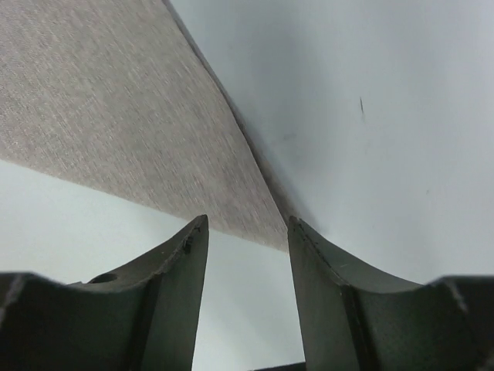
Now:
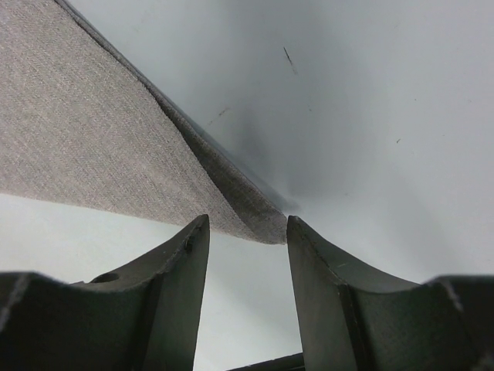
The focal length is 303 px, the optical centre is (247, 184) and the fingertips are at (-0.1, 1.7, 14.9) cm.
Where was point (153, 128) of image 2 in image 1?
[221, 137]
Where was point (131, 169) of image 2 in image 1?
[181, 168]
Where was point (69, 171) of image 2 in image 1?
[109, 156]
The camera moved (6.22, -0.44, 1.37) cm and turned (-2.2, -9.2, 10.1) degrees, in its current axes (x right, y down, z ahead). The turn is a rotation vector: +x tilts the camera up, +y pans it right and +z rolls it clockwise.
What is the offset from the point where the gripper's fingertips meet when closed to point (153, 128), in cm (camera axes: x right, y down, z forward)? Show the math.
Same point in image 1: (221, 137)
Lens distortion: small
With the camera's turn undone = (221, 137) rotated by (2.2, 9.2, -10.1) degrees = (261, 126)
Disparity in x = 261 - 153 = 108 px
Pixels from centre = 261 - 247 = 14 px
Depth = (focal length * move right - pixels from centre * move ahead) / disparity = (303 * 6.22 - 14 * 1.37) / 108 = (1884.66 - 19.18) / 108 = 1865.48 / 108 = 17.3 cm
Right of the camera = (x - centre x) * depth / focal length = (153 - 247) * 17.3 / 303 = -5.4 cm
Down from the camera = (y - centre y) * depth / focal length = (128 - 184) * 17.3 / 303 = -3.2 cm
From the fingertips = (right, down, depth) - fingertips = (-5.4, -3.2, 17.3) - (-0.1, 1.7, 14.9) = (-5.3, -4.9, 2.4) cm
Between the fingers? no
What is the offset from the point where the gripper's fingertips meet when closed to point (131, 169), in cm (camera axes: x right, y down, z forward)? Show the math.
Same point in image 1: (181, 168)
Lens distortion: small
With the camera's turn undone = (181, 168) rotated by (2.2, 9.2, -10.1) degrees = (228, 164)
Disparity in x = 228 - 131 = 97 px
Pixels from centre = 228 - 247 = -19 px
Depth = (focal length * move right - pixels from centre * move ahead) / disparity = (303 * 6.22 - (-19) * 1.37) / 97 = (1884.66 - (-26.03)) / 97 = 1910.69 / 97 = 19.7 cm
Right of the camera = (x - centre x) * depth / focal length = (131 - 247) * 19.7 / 303 = -7.5 cm
Down from the camera = (y - centre y) * depth / focal length = (169 - 184) * 19.7 / 303 = -1.0 cm
From the fingertips = (right, down, depth) - fingertips = (-7.5, -1.0, 19.7) - (-0.1, 1.7, 14.9) = (-7.4, -2.7, 4.8) cm
Between the fingers? no
